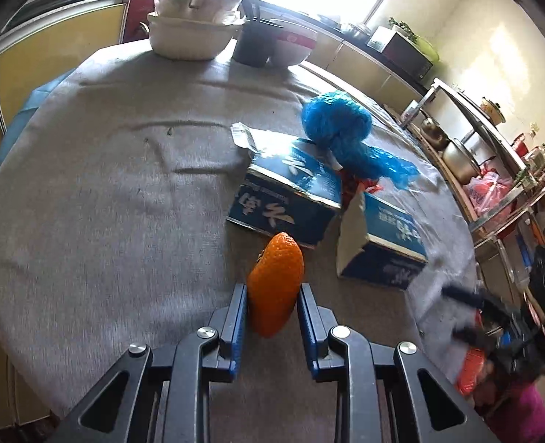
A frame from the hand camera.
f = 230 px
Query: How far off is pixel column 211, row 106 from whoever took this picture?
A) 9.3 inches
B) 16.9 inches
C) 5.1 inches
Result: A) 9.3 inches
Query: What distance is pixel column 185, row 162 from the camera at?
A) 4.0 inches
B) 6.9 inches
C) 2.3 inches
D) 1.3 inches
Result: B) 6.9 inches
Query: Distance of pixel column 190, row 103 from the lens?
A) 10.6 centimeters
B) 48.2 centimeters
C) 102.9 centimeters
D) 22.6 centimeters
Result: D) 22.6 centimeters
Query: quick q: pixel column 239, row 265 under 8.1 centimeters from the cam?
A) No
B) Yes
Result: A) No
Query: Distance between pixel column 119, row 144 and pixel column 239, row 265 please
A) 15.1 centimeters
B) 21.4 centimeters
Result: A) 15.1 centimeters
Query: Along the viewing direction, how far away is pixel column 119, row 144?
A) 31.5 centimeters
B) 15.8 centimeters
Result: B) 15.8 centimeters
